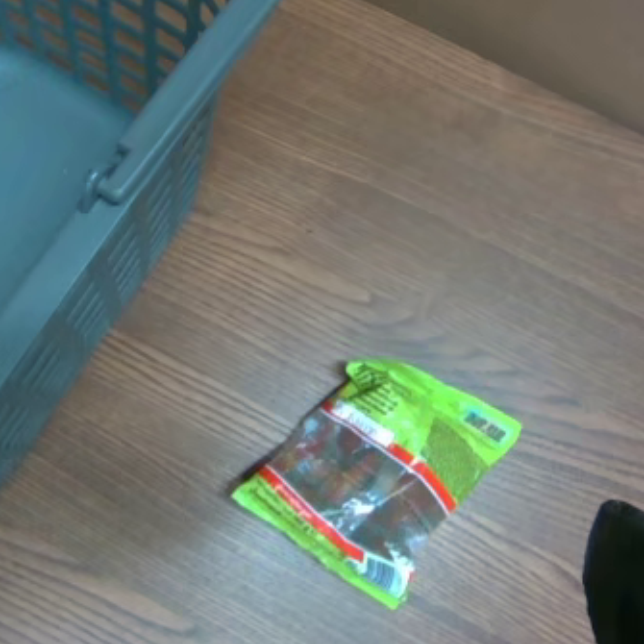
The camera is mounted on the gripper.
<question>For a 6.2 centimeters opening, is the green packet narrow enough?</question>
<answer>No</answer>
